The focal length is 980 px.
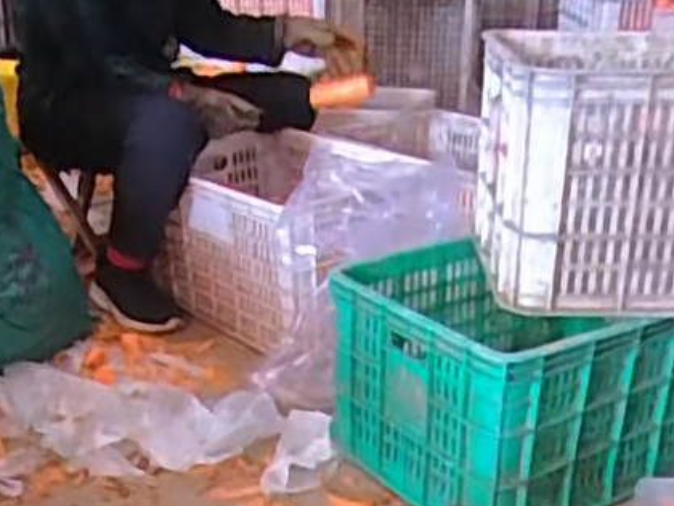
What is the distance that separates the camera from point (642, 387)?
3.893 feet

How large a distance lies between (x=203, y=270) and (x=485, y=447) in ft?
2.623

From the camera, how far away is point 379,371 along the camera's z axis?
1221 millimetres

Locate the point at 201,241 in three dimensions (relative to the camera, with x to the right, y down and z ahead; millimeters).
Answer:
(-243, -18, 1736)

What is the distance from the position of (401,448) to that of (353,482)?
0.089 meters

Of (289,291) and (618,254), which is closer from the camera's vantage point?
(618,254)

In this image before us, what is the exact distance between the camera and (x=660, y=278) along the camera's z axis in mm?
1136

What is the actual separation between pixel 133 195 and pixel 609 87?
1015mm

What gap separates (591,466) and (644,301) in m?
0.214

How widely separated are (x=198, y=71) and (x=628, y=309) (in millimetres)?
1482

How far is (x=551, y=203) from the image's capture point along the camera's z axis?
3.684ft

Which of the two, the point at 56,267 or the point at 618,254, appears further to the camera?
the point at 56,267

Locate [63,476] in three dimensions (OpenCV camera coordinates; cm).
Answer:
(-36.4, 29.7, 126.4)

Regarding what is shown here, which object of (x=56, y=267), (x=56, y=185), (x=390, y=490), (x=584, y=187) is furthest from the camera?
(x=56, y=185)

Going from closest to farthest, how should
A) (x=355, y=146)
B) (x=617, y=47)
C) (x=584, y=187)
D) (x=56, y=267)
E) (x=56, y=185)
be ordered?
(x=584, y=187), (x=617, y=47), (x=56, y=267), (x=355, y=146), (x=56, y=185)

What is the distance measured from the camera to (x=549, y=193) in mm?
1119

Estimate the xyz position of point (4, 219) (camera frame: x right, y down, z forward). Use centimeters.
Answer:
(-50.6, -5.0, 146.4)

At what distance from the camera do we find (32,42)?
183.6cm

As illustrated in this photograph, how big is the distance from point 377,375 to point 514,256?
0.744ft

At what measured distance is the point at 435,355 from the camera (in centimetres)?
112.3

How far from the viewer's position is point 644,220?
3.680 ft

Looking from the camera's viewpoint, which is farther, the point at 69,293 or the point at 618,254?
the point at 69,293

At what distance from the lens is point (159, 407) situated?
1.375 meters
